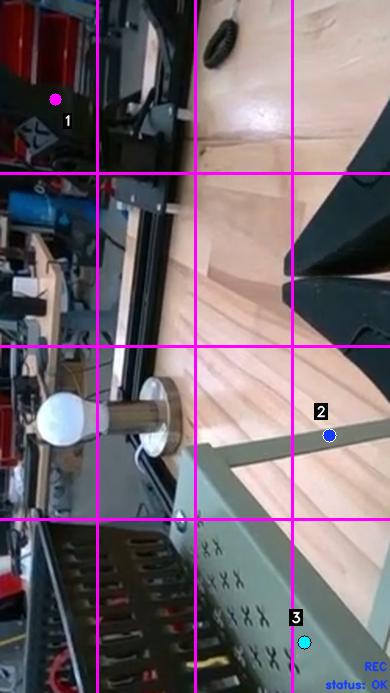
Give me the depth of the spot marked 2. 23.8 cm.
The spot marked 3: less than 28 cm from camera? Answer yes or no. Yes.
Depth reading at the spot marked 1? 52.1 cm.
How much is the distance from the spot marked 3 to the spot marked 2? 11.2 cm.
